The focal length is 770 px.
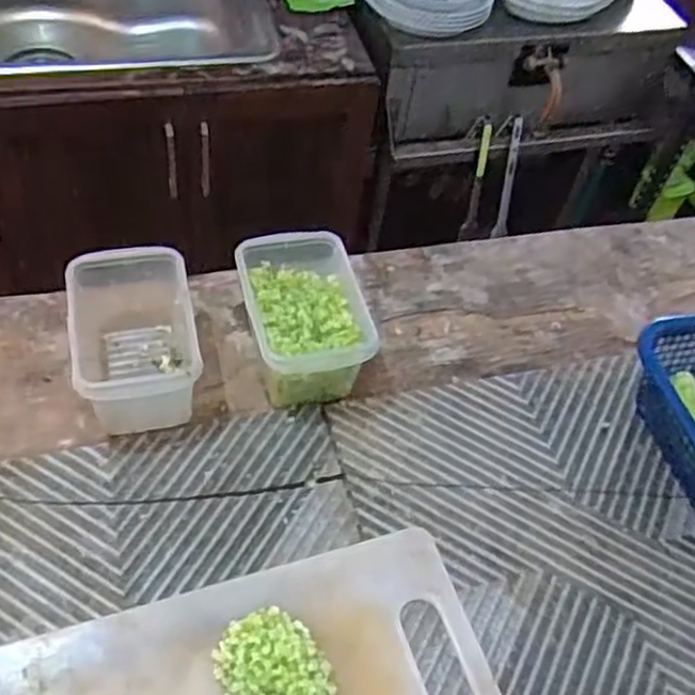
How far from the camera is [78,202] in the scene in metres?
1.303

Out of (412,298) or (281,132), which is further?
(281,132)

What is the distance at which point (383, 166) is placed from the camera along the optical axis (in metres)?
1.467

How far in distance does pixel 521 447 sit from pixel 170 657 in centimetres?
36.2

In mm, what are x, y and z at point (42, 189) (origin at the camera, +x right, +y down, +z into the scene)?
(-513, -265, 1277)

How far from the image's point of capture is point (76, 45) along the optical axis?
5.081ft

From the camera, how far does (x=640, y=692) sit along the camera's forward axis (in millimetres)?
604

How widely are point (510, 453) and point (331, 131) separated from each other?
74.1 centimetres

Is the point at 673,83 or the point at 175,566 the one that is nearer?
the point at 175,566

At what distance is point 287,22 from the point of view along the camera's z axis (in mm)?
1318

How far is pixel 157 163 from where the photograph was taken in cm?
127.3

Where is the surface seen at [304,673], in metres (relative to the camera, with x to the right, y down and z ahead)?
(-0.032, 0.241, 0.568)

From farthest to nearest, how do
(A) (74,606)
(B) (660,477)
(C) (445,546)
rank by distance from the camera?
(B) (660,477) → (C) (445,546) → (A) (74,606)

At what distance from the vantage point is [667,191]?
5.200 ft

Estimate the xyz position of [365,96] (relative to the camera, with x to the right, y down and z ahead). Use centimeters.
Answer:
(3.0, -41.1, 125.7)

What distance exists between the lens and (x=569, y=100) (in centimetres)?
152.0

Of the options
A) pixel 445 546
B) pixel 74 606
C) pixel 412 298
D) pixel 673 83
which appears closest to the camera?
pixel 74 606

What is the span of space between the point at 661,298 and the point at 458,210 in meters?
0.788

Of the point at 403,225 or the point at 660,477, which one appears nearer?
the point at 660,477

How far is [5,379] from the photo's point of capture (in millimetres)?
719

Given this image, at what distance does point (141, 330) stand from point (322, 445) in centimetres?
22.7

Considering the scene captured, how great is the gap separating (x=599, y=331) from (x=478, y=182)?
2.223 feet

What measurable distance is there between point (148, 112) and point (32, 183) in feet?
0.776
